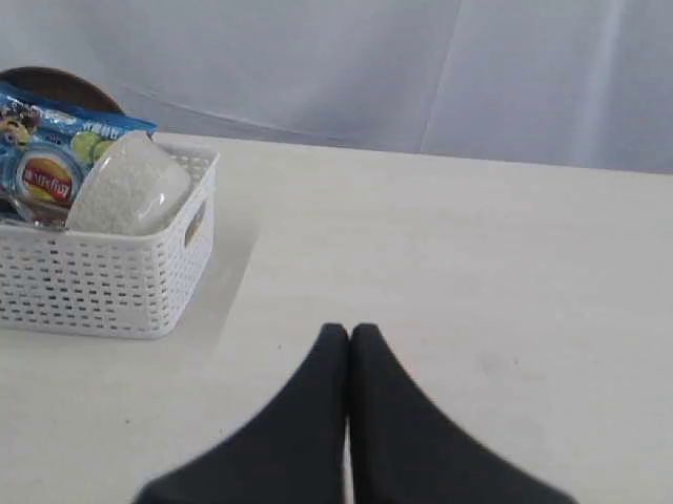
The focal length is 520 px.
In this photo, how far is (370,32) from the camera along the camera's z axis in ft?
2.563

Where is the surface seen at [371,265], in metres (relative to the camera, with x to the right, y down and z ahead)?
(0.032, 0.029, 0.460)

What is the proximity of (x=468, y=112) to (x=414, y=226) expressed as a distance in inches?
15.15

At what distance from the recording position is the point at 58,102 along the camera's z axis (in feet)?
1.293

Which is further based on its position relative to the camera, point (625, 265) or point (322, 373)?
point (625, 265)

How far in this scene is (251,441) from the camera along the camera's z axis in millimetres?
68

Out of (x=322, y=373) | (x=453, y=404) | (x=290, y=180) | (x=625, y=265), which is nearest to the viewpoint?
(x=322, y=373)

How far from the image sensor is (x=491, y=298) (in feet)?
1.419

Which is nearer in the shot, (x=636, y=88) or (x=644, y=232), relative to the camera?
(x=644, y=232)

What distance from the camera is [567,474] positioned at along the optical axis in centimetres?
30.2

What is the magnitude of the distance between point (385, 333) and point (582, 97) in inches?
24.37

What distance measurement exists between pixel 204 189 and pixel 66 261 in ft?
0.355

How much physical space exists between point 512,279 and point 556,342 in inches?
3.00

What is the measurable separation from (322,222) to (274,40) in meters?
0.399

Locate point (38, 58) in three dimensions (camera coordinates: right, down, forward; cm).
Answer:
(-44.6, -26.2, 78.6)

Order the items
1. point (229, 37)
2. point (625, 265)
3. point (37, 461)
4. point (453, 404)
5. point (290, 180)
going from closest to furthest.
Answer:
point (37, 461) < point (453, 404) < point (625, 265) < point (290, 180) < point (229, 37)

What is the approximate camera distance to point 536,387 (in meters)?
0.355

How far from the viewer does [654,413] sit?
13.50 inches

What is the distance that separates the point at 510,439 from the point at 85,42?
0.788 meters

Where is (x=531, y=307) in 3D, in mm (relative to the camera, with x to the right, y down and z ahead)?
(160, 61, 427)

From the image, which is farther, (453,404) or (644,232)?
(644,232)

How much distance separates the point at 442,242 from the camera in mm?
501

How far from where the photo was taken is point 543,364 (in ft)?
1.224
